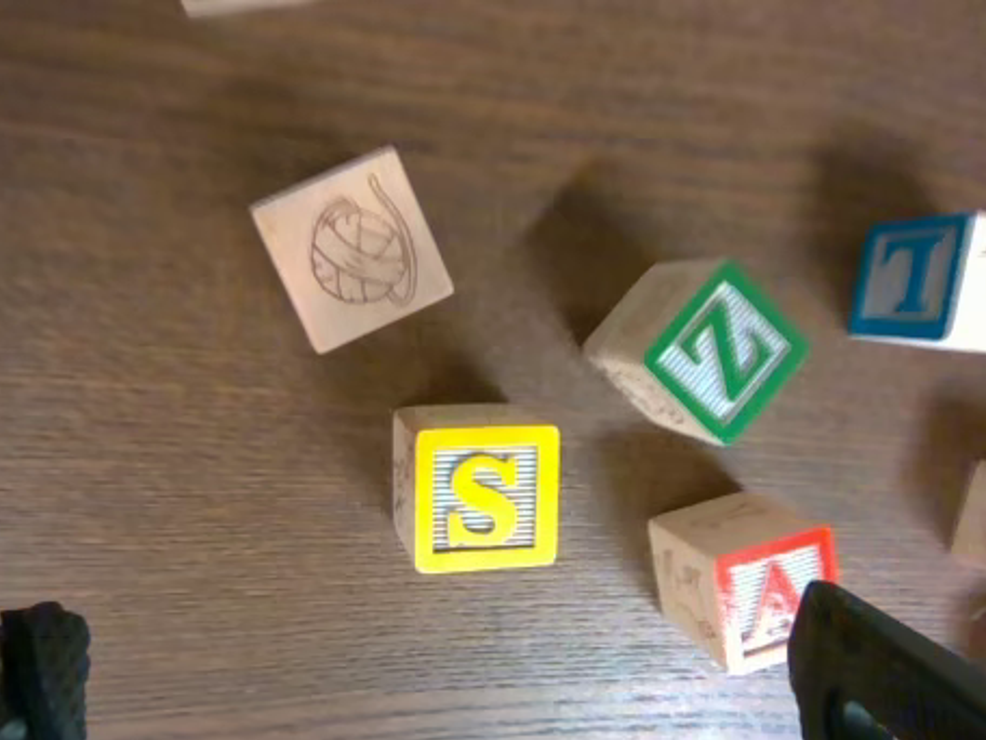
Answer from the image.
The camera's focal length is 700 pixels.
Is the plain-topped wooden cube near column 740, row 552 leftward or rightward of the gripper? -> right
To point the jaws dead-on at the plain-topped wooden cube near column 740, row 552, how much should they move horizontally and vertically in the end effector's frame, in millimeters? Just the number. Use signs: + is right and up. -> (75, -32)
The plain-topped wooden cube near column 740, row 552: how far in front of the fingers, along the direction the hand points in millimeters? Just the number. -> 57
